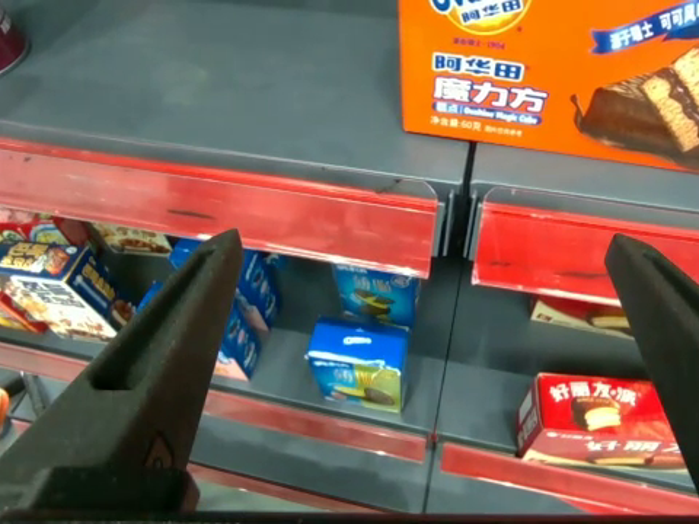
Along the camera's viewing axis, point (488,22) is 18.2 cm out.
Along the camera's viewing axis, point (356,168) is 23.3 cm out.
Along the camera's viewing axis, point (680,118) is 18.6 cm out.
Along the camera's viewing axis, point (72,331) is 65.0 cm out.
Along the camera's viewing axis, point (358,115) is 25.4 cm out.
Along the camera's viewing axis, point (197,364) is 9.6 cm out.
